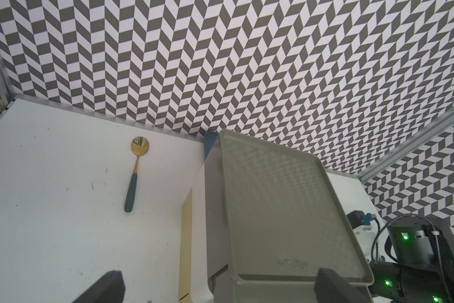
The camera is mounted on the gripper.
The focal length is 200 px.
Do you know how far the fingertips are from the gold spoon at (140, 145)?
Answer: 44.2 cm
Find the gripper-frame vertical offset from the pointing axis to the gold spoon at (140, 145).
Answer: 11.0 cm down
